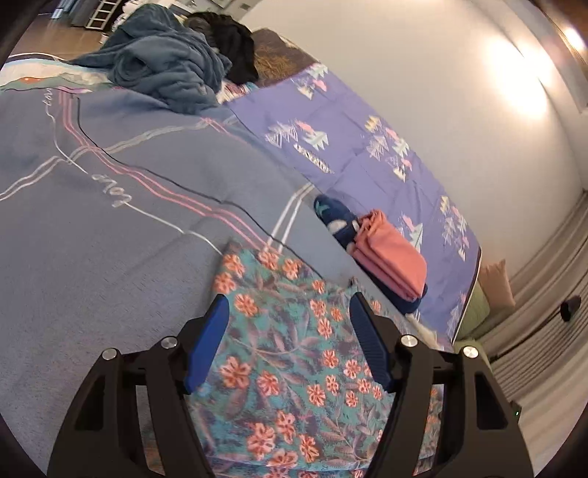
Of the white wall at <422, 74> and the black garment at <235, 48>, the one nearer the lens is the black garment.
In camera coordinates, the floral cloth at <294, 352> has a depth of 15cm.
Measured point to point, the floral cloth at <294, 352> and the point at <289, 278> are 7cm apart.
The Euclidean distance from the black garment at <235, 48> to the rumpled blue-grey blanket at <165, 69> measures 46cm.
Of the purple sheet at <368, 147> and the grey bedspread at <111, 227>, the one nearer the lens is the grey bedspread.
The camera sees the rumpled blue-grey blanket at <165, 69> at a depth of 40cm.
